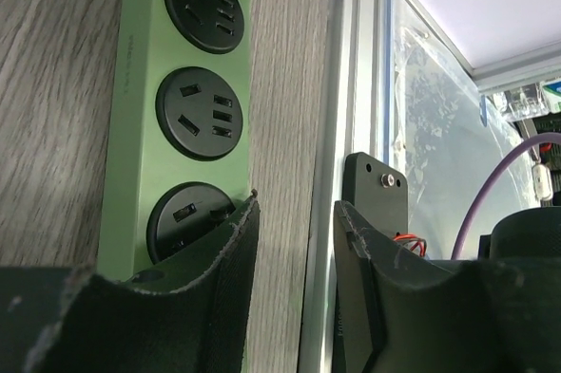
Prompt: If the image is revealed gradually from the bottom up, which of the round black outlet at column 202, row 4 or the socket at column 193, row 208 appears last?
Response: the round black outlet

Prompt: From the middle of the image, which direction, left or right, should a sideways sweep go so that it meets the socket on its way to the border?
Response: left

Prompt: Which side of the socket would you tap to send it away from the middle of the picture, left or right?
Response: right

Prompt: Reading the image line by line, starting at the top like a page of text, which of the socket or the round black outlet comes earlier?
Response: the round black outlet

